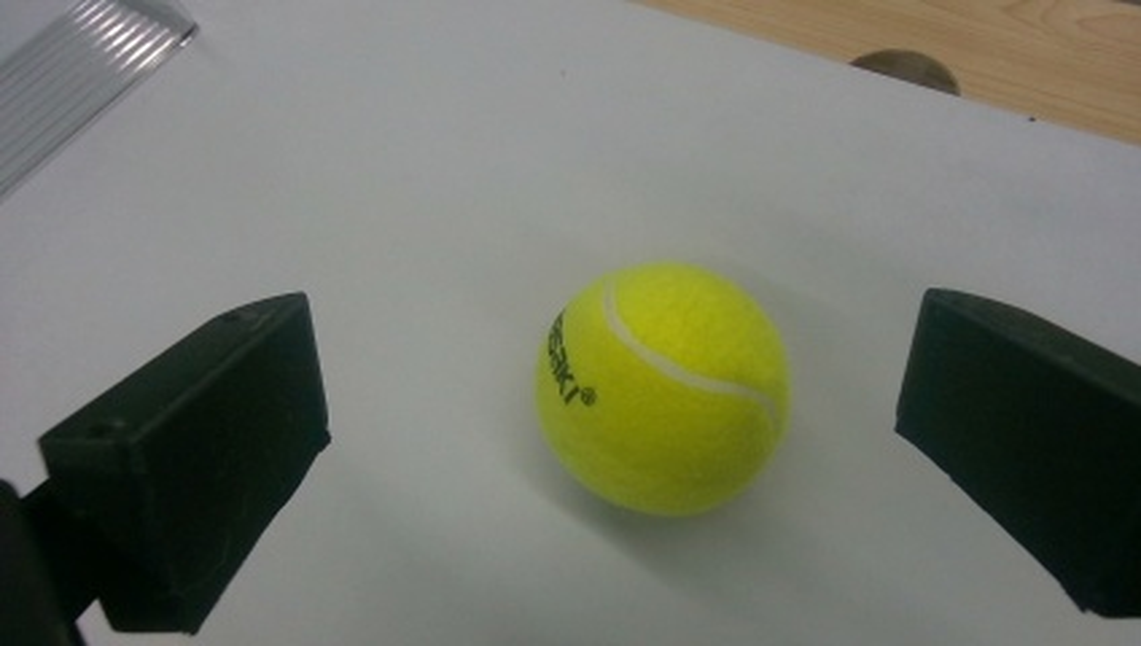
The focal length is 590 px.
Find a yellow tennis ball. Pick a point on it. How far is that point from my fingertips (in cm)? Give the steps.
Where the fingertips would meet: pixel (615, 356), depth: about 11.2 cm
Yellow tennis ball: pixel (663, 372), depth: about 12.7 cm
Forward = object depth - fingertip depth = 12.7 - 11.2 = 1.5 cm
Right of the fingertips: about 1.1 cm
Down from the fingertips: about 0.4 cm
Total distance = sqrt(forward^2 + right^2 + down^2) = sqrt(1.5^2 + 1.1^2 + 0.4^2) = 1.9 cm
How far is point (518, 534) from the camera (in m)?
0.179
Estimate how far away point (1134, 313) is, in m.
0.177
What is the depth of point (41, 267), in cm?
26.1
